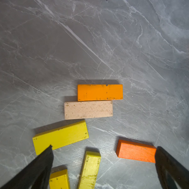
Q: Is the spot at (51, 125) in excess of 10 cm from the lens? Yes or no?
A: yes
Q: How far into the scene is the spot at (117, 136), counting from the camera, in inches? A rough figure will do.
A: 9 in or so.
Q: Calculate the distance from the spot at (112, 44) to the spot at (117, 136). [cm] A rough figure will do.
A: Estimated: 18 cm.
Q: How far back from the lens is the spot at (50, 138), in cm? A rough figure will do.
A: About 19 cm from the camera.
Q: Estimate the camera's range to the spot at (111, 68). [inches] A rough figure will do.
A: About 8 in.
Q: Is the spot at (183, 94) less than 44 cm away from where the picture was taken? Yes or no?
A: yes
